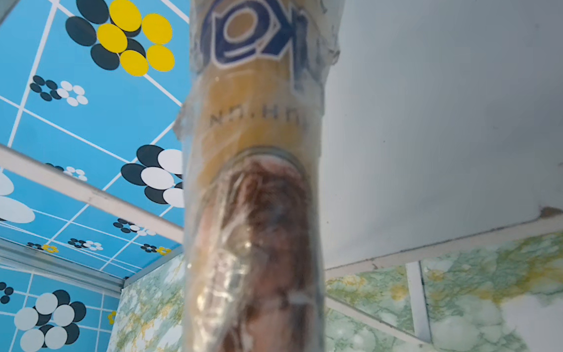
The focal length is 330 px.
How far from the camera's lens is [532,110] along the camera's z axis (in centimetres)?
13.5

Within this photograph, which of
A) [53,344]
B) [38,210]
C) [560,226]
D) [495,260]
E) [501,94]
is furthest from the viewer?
[53,344]

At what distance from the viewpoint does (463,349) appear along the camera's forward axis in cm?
25.8

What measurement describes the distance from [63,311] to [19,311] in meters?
0.092

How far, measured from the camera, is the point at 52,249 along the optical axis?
72.9 centimetres

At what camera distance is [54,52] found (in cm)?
37.2

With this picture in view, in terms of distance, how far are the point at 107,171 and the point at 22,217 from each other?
272mm

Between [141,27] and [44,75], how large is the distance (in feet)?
0.510

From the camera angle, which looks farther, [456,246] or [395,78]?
[395,78]

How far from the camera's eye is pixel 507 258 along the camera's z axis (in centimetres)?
26.7

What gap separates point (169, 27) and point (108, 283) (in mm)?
716

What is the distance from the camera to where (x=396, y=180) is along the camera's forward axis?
0.535ft

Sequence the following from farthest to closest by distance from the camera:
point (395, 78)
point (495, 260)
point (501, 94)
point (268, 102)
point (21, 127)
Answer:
point (21, 127) > point (495, 260) > point (395, 78) > point (501, 94) > point (268, 102)

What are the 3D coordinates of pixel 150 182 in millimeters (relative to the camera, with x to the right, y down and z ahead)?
(-231, 12, 559)

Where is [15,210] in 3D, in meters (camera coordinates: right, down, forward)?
(-0.540, 0.065, 0.611)

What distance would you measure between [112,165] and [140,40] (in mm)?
233

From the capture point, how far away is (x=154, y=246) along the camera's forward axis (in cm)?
72.5

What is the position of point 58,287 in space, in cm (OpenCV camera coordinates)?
(-55.5, 25.9, 75.1)

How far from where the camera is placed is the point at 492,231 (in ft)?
0.416

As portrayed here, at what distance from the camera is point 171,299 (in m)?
0.594

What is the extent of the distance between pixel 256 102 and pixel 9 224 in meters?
0.824

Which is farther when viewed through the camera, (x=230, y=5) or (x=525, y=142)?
(x=525, y=142)

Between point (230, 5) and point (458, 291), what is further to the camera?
point (458, 291)
